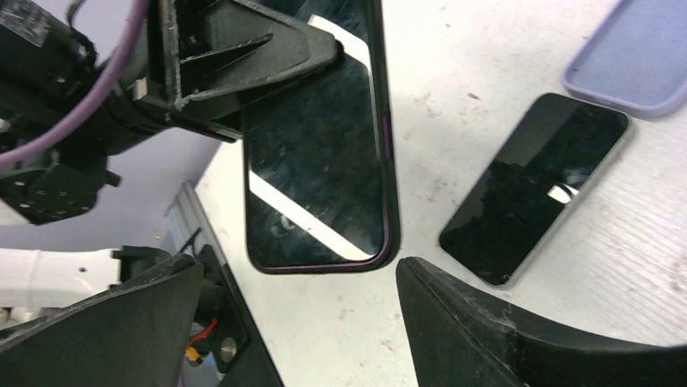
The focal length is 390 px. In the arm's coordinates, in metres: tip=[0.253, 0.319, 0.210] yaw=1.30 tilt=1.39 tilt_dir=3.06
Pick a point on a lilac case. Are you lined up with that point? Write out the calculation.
Lilac case: at (624, 73)
Spot straight below the gripper: (323, 269)
Error right in the picture ≈ 0.115 m
Error up in the picture ≈ 0.153 m
Picture right, in the arm's axes = (cos(yaw), sin(yaw)) = (cos(1.30), sin(1.30)) = (0.267, 0.964)
Picture up, in the arm's axes = (-sin(yaw), cos(yaw)) = (-0.964, 0.267)
Move = error right × picture right + error up × picture up = 0.115 × (0.267, 0.964) + 0.153 × (-0.964, 0.267) = (-0.117, 0.152) m
New position = tip + move = (0.253, 0.319) + (-0.117, 0.152) = (0.136, 0.471) m
Distance to move = √((-0.117)² + 0.152²) = 0.192 m
Lined up (within 0.02 m)? 0.192 ≥ 0.02, so no
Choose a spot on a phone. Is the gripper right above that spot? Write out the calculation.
Phone: at (554, 154)
Spot straight below the gripper: (323, 269)
Error right in the picture ≈ 0.062 m
Error up in the picture ≈ 0.111 m
Picture right, in the arm's axes = (cos(yaw), sin(yaw)) = (cos(1.30), sin(1.30)) = (0.267, 0.964)
Picture up, in the arm's axes = (-sin(yaw), cos(yaw)) = (-0.964, 0.267)
Move = error right × picture right + error up × picture up = 0.062 × (0.267, 0.964) + 0.111 × (-0.964, 0.267) = (-0.090, 0.089) m
New position = tip + move = (0.253, 0.319) + (-0.090, 0.089) = (0.163, 0.408) m
Distance to move = √((-0.090)² + 0.089²) = 0.127 m
Lined up (within 0.02 m)? 0.127 ≥ 0.02, so no
